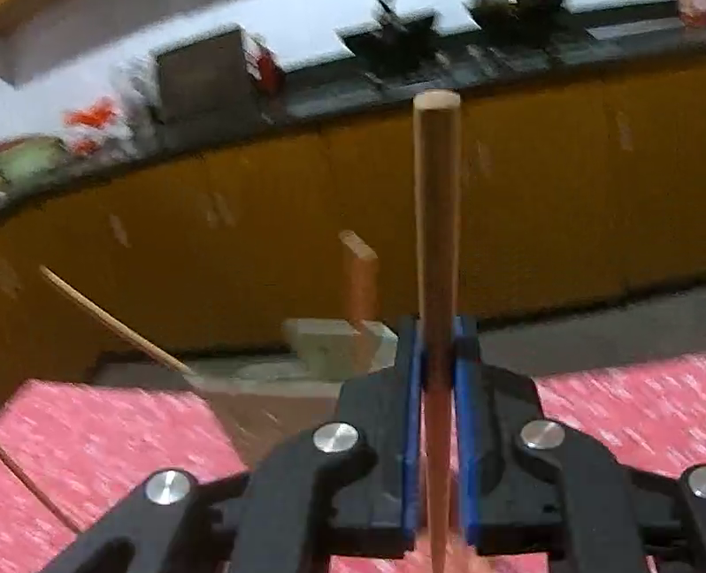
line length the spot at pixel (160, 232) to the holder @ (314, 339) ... 1.46 m
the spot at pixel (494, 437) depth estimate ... 0.08 m
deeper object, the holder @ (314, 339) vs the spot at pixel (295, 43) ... The spot at pixel (295, 43)
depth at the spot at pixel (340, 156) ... 1.44 m
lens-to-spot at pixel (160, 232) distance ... 1.69 m
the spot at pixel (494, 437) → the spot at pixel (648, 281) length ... 1.60 m
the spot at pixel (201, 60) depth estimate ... 1.91 m
